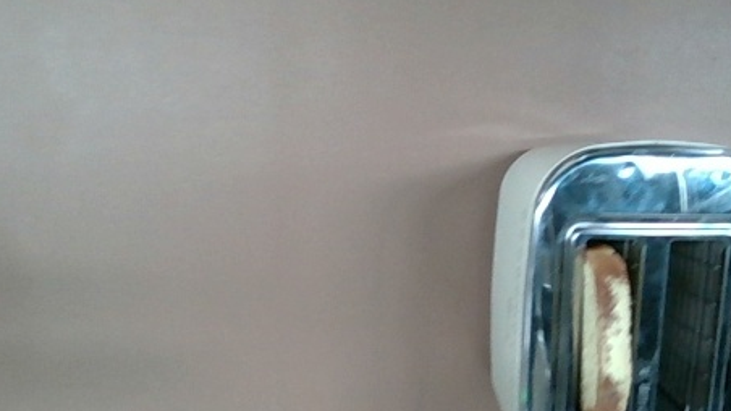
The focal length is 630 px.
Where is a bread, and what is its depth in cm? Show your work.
Position in the image: (604, 338)
Edges: (578, 333), (631, 333)
Size in the image = 631 - 578 = 53 px
True size ~ 3.2 cm
Depth = focal length * true size / size in the image = 630 * 3.2 / 53 = 38.0 cm
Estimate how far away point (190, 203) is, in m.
0.575
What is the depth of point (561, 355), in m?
0.405
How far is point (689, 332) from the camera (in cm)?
42.8
